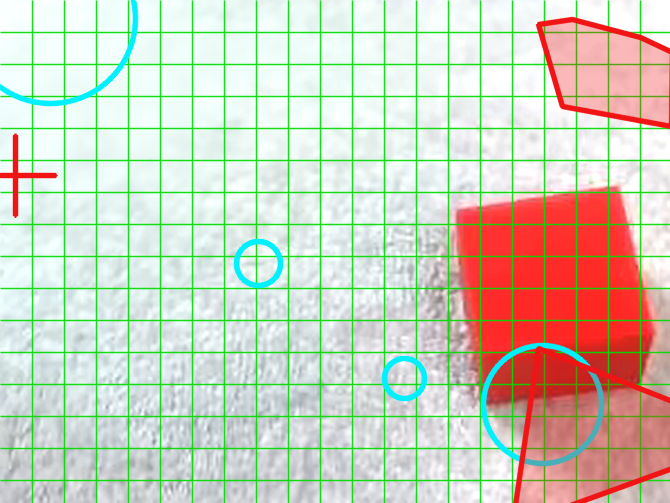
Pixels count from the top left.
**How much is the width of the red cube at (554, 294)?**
3.9 cm.

